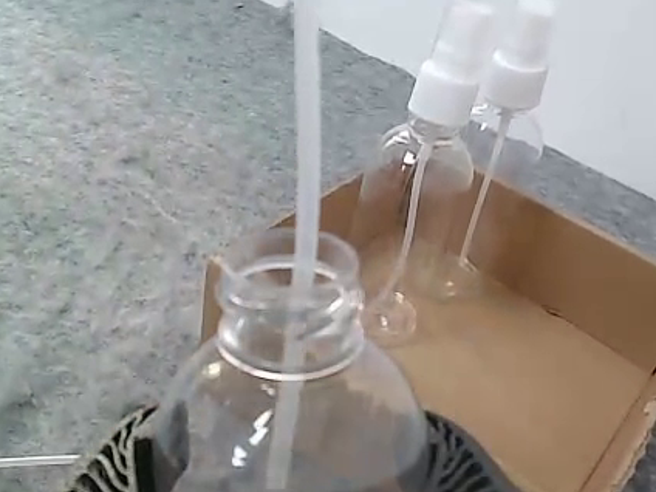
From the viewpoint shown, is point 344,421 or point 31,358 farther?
point 31,358

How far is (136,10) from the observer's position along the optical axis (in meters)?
0.553

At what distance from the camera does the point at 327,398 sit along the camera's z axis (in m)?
0.105

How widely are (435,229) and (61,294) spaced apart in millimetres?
191

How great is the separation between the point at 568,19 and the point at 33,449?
417 mm

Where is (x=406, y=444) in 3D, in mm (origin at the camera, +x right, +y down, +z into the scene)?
(12, 31, 110)

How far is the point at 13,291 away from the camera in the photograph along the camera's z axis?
0.327m

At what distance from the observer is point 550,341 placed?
0.379 metres

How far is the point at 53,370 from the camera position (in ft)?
0.974

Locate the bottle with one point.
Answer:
[283,327]

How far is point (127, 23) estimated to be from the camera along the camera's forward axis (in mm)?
536

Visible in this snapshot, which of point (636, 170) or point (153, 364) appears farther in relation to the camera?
point (636, 170)

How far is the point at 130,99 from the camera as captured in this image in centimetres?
46.5

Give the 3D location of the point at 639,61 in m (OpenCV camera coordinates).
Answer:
(0.197, -0.117, 0.460)

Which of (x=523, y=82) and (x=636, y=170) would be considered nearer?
(x=523, y=82)

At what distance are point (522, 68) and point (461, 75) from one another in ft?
0.134

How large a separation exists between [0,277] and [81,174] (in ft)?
0.303

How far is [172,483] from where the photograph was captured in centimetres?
11.0
